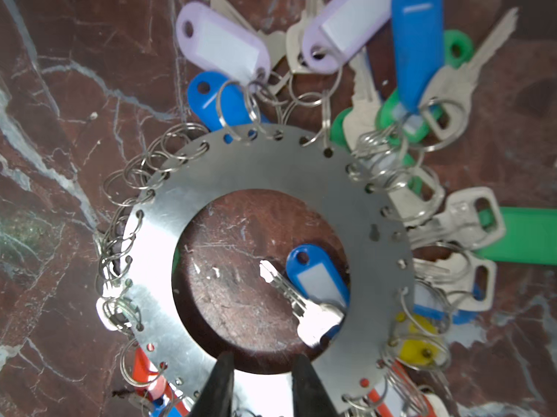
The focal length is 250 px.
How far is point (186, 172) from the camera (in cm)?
11.9
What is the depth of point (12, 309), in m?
0.154
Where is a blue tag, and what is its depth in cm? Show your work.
Location: (417, 15)
Opposite edges: (395, 57), (444, 55)
Span in pixels = √((444 − 395)² + (57 − 55)²) = 49 px
Real span ≈ 2.0 cm
Depth = focal length × real span / span in pixels = 250 × 2.0 / 49 = 10.2 cm
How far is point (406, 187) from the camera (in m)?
0.114
